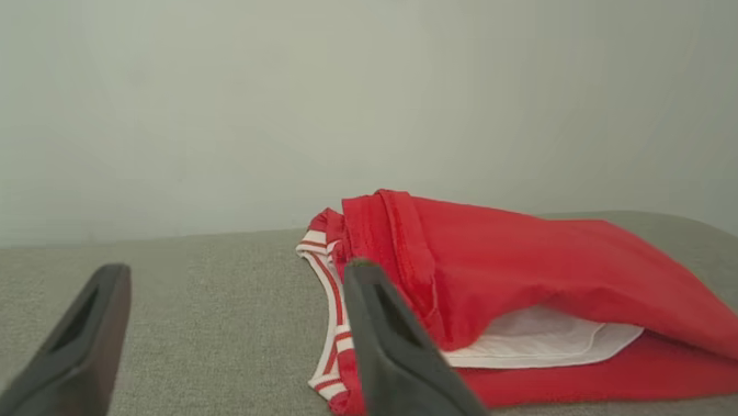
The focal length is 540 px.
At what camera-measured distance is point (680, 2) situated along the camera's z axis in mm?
531

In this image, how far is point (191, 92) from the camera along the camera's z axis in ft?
1.632

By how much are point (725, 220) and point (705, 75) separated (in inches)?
6.39

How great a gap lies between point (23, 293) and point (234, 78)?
276mm

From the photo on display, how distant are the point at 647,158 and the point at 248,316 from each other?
45.7cm

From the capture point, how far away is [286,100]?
515mm

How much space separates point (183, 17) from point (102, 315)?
0.446 metres

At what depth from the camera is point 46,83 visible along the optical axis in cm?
47.1

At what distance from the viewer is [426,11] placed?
0.500 meters

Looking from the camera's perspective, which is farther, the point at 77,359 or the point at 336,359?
the point at 336,359

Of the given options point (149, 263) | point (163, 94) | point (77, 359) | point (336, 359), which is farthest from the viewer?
point (163, 94)

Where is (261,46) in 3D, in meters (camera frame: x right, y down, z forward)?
(-0.099, -0.150, 0.490)

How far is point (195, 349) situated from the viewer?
276mm

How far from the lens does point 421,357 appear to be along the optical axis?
88 millimetres

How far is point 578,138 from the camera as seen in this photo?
574 millimetres

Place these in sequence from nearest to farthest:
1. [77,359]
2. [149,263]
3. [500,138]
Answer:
[77,359], [149,263], [500,138]

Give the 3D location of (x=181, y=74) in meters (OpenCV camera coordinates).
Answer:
(-0.176, -0.128, 0.489)

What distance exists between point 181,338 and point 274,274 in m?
0.084

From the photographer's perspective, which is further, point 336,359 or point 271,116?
point 271,116

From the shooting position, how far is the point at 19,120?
48.0 centimetres

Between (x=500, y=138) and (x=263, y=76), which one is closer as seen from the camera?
(x=263, y=76)

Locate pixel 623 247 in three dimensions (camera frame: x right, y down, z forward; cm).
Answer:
(14.5, 2.3, 34.7)

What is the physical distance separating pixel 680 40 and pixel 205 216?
0.477m
